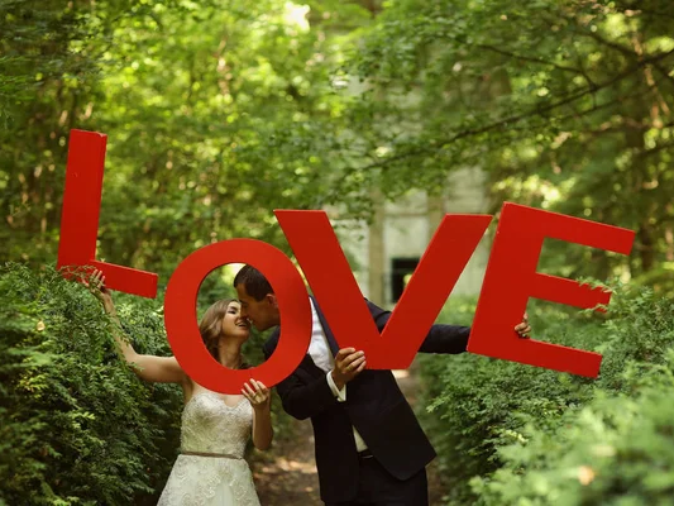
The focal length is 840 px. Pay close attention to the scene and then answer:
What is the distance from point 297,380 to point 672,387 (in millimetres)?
1906

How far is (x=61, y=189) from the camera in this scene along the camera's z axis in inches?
419

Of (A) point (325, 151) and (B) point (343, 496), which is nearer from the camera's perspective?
(B) point (343, 496)

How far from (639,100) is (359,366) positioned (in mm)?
10286

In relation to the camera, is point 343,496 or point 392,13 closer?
point 343,496

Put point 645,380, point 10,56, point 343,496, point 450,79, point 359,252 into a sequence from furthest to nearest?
point 359,252 > point 450,79 > point 10,56 > point 343,496 > point 645,380

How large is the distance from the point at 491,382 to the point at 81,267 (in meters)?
2.52

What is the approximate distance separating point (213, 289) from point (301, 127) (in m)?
2.02

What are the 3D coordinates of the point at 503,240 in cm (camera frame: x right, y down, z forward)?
(86, -6, 434)

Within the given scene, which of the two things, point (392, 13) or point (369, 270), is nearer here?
point (392, 13)

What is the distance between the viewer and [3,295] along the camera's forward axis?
365cm

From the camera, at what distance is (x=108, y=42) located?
7.94 metres

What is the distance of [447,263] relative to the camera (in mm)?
4374

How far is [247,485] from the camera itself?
179 inches

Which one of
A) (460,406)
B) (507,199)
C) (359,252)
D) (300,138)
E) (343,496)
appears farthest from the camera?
(359,252)

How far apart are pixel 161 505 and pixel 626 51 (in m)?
7.24

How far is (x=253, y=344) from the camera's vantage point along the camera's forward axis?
28.6 ft

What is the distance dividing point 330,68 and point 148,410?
616 cm

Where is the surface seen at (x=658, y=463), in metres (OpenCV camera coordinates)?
(0.84, 0.55, 2.20)

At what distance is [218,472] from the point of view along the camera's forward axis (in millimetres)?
4509

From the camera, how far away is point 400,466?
3.92m

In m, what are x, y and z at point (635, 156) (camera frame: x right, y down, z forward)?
(4.42, -1.43, 12.39)

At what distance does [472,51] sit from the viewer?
8856 mm
